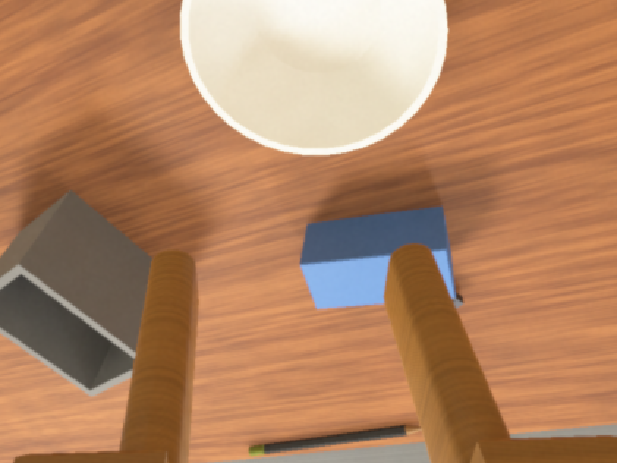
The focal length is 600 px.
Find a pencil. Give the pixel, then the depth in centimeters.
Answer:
(334, 440), 45.4 centimeters

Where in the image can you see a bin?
(82, 283)

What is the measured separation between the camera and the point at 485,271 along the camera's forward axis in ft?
1.097

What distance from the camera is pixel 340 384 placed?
418 mm

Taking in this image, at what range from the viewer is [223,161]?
12.04 inches

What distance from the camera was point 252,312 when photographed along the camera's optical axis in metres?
0.381

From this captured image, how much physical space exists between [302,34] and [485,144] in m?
0.100

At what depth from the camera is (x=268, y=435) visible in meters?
0.474

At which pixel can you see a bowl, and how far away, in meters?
[314, 27], 0.249 meters

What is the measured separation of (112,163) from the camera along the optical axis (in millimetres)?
315

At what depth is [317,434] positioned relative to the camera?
46.3cm

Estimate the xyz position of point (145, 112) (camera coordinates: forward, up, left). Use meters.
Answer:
(0.291, 0.060, 0.082)

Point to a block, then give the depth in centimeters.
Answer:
(364, 254), 29.6 centimeters

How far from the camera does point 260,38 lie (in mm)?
255

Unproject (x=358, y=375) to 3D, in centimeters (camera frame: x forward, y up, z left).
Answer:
(40.9, -9.6, -3.2)
